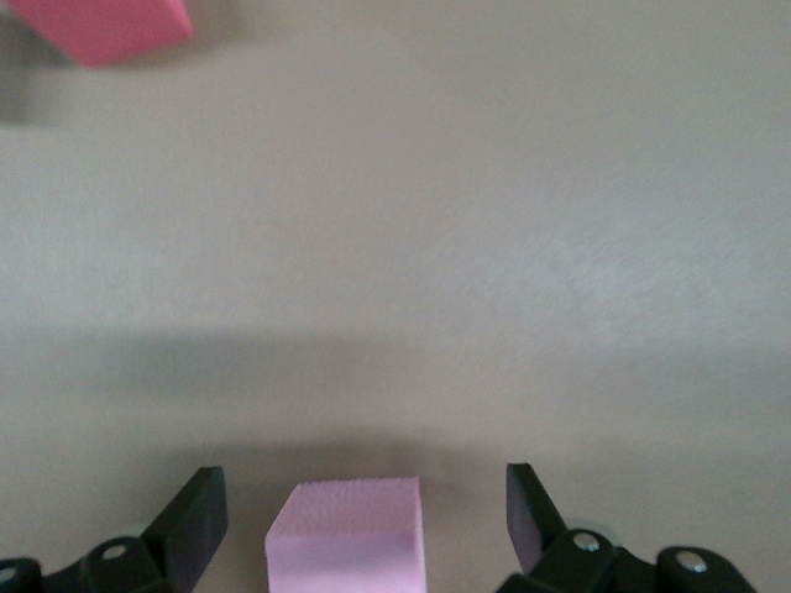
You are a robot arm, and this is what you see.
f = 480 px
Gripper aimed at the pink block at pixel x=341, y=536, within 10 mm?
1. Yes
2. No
2.

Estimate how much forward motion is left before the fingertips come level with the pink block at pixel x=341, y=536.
0.009 m.

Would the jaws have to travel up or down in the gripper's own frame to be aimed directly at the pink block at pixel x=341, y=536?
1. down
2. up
1.

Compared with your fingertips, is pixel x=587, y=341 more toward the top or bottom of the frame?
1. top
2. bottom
1.

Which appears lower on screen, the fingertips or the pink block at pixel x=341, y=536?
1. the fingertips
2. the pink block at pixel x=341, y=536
2.

